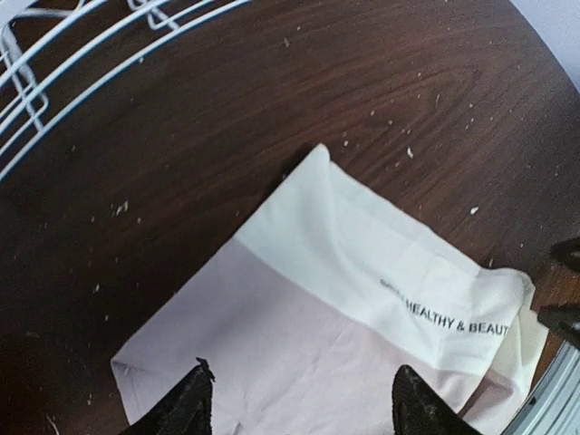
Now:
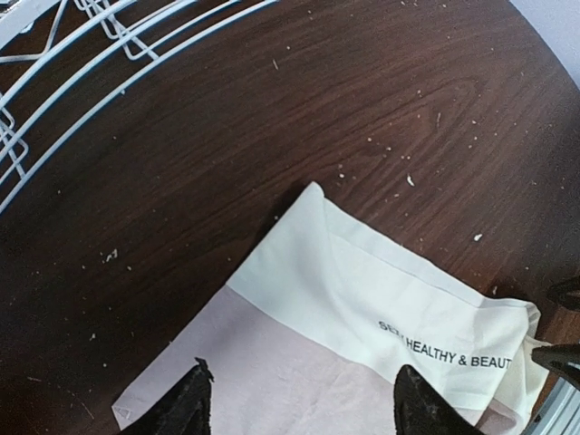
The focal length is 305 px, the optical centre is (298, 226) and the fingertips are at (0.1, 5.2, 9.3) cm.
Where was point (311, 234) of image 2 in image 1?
[317, 193]
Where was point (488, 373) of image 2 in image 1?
[486, 340]
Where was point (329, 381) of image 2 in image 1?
[331, 338]
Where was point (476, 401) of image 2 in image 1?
[474, 366]
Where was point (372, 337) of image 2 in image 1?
[373, 295]
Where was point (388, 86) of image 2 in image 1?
[391, 67]
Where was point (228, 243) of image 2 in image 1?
[238, 198]
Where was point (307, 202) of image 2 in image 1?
[314, 163]
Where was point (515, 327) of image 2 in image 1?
[511, 297]
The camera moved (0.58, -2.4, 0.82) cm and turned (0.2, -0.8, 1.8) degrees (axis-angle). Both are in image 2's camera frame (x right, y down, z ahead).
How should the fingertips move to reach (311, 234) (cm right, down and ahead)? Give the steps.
In image 1: (317, 193)
Lens distortion: small
Corrected for the turn = (317, 193) rotated by (-0.2, 0.8, -1.8) degrees = (320, 193)
Disparity in y = 193 - 234 = -41 px
Pixels from centre = 193 - 226 = -33 px
Depth = (focal length * move down - pixels from centre * move ahead) / disparity = (305 * (-2.4) - (-33) * 0.82) / (-41) = (-732 - (-27.06)) / (-41) = -704.94 / (-41) = 17.2 cm
Right of the camera = (x - centre x) * depth / focal length = (311 - 298) * 17.2 / 305 = 0.7 cm
Down from the camera = (y - centre y) * depth / focal length = (234 - 226) * 17.2 / 305 = 0.5 cm
Offset = (right, down, depth) - fingertips = (0.7, 0.5, 17.2) - (0.1, 5.2, 9.3) = (0.6, -4.7, 7.9) cm
Is that point where the fingertips would close? no
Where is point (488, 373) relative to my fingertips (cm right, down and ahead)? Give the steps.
In image 1: (486, 340)
Lens distortion: too large to triangulate
Depth ~ 15.4 cm
Right of the camera ~ 12.2 cm
Down from the camera ~ 9.5 cm
Offset = (right, down, depth) - fingertips = (12.2, 9.5, 15.4) - (0.1, 5.2, 9.3) = (12.1, 4.3, 6.1) cm
Is that point where the fingertips would close? no
